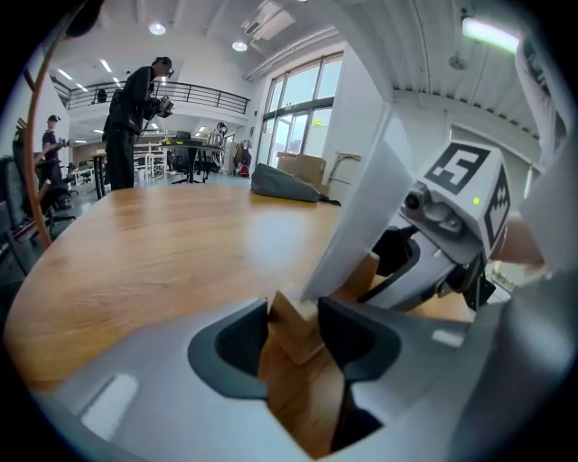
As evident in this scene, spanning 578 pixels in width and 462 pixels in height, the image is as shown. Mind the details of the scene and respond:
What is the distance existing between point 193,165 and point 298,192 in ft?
5.10

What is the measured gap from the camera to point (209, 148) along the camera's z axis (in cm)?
124.9

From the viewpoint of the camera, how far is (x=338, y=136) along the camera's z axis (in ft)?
8.28

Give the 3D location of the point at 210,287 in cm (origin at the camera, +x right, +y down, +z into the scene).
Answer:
(-8.7, 6.1, 12.9)

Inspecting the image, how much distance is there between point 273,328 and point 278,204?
1.405 ft

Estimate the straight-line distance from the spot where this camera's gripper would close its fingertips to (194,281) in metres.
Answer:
0.12

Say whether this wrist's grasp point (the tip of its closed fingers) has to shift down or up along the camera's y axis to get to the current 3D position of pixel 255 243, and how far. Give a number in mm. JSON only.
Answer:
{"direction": "up", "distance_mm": 33}

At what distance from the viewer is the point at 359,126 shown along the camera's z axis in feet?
7.05

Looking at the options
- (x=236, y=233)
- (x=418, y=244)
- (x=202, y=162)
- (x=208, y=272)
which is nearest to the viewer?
(x=418, y=244)

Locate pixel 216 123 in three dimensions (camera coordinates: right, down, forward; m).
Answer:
(-3.041, -4.368, 4.242)

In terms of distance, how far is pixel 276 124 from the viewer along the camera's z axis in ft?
13.38

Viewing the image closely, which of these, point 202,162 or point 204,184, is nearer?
point 204,184

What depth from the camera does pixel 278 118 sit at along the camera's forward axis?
3967 mm

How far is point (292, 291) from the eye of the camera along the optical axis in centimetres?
8.3

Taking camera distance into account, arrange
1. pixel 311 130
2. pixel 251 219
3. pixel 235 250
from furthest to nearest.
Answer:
pixel 311 130 → pixel 251 219 → pixel 235 250

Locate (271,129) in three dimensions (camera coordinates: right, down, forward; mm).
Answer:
(-731, -3657, 4213)

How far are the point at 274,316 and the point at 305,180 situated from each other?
2.59 m

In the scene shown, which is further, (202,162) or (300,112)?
(300,112)

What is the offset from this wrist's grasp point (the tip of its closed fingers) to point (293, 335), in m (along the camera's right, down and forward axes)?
(-0.006, 0.019, -0.029)

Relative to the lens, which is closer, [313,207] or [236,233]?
[236,233]

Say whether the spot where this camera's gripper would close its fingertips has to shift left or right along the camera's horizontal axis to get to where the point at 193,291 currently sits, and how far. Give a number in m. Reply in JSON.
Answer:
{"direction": "left", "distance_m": 0.110}

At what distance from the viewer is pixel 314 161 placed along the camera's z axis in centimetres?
230.3

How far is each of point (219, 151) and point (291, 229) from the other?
1.66 m

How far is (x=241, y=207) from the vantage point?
1.259 ft

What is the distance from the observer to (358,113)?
2.08 meters

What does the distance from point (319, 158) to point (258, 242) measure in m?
2.51

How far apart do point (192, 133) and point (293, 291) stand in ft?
22.55
